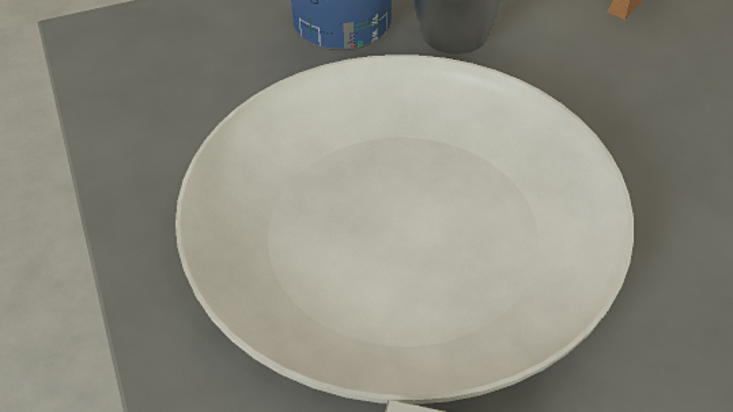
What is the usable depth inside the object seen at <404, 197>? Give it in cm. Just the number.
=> 3
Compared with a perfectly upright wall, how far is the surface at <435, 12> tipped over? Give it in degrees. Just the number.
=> 10
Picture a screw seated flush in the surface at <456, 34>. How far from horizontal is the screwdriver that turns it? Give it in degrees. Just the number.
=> 13
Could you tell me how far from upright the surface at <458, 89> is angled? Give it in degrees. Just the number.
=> 54
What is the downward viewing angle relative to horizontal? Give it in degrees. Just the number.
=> 48
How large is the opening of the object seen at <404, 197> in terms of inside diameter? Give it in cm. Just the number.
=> 23
